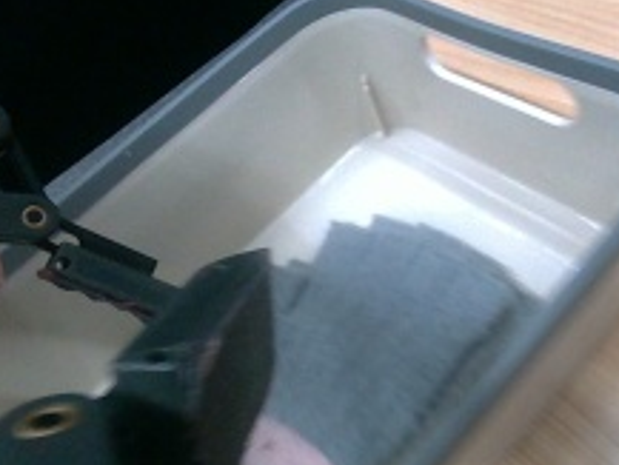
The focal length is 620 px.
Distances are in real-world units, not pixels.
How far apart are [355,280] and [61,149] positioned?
1215mm

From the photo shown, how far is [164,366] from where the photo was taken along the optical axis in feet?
0.236

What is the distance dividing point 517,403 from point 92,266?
5.15 inches

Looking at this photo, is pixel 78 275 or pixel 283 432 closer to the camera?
pixel 78 275

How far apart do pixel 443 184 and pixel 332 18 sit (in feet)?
0.313

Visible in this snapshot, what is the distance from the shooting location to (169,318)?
3.29 inches

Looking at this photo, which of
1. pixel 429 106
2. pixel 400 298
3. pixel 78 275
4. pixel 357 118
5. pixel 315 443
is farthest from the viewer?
pixel 357 118

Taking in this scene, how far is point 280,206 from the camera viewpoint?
1.118ft

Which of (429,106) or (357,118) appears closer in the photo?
(429,106)

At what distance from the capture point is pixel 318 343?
10.15 inches

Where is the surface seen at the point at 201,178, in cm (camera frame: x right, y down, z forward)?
(-4.9, -2.5, 30.5)

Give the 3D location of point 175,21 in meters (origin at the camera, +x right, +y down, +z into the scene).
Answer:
(-0.272, -0.440, 1.377)

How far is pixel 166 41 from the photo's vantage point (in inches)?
54.60

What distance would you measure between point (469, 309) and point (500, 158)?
8.8 cm

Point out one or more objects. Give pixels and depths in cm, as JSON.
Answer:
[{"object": "glove", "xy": [397, 312], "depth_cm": 25.1}]

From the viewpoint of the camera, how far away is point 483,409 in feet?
0.515

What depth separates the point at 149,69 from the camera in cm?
139.6

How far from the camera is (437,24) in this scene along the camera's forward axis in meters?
0.260
